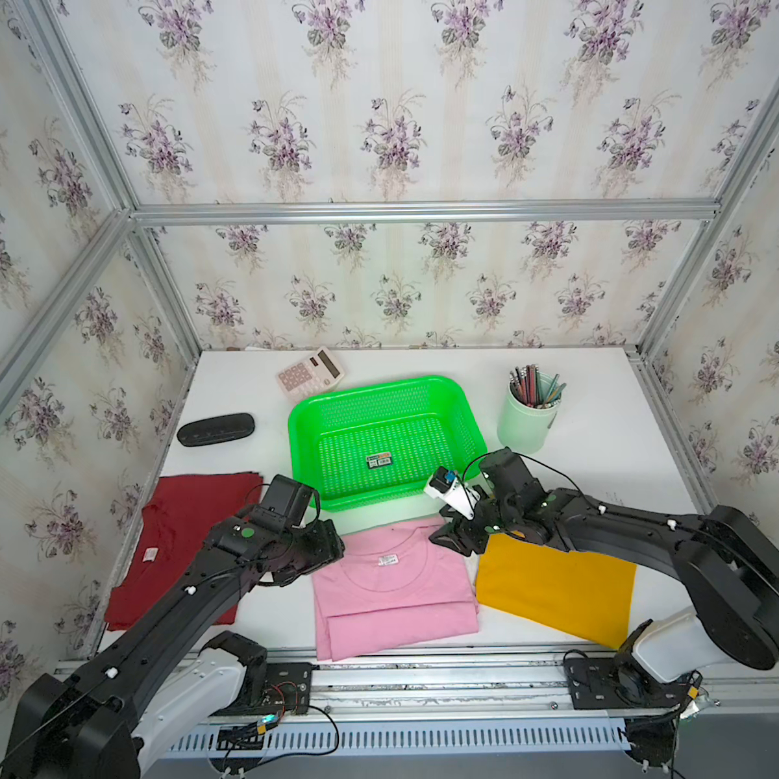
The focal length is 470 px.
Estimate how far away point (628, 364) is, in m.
1.216
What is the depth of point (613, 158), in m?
0.916
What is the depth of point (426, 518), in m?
0.927
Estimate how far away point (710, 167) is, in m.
0.928
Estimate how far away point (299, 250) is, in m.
1.074
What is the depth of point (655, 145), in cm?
89.9
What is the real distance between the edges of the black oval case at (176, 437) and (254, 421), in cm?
16.5
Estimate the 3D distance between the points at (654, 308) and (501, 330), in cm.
37.6
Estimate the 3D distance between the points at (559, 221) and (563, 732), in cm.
94.4
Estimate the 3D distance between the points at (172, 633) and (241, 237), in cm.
82.5
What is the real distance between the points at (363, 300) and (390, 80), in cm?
47.3
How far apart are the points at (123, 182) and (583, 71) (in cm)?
86.3
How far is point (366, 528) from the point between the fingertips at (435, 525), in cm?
14.4
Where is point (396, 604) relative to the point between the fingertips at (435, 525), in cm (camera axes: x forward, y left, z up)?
-3.8, 7.0, -12.5
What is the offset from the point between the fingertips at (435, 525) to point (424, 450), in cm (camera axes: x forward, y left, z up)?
17.8, 1.2, 11.5
